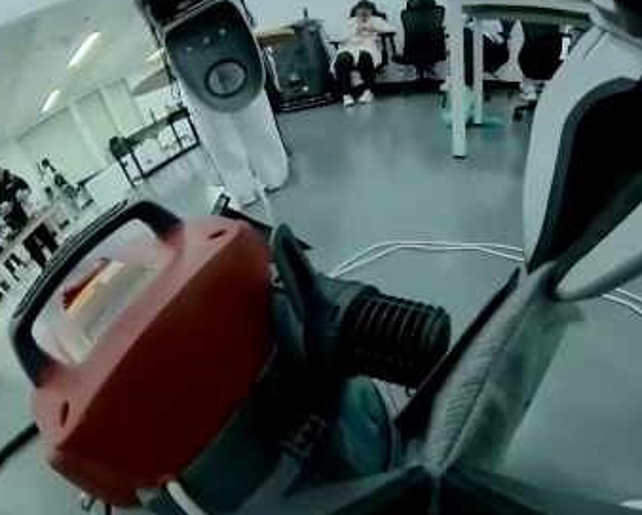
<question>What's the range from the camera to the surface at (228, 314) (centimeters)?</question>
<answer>15.4 cm</answer>
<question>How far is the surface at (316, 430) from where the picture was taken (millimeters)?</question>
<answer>160 mm</answer>
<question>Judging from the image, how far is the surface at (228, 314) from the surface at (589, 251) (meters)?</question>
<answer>0.167 m</answer>
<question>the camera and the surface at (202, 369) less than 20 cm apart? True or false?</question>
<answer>true</answer>
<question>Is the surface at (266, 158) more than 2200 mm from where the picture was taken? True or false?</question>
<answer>false</answer>
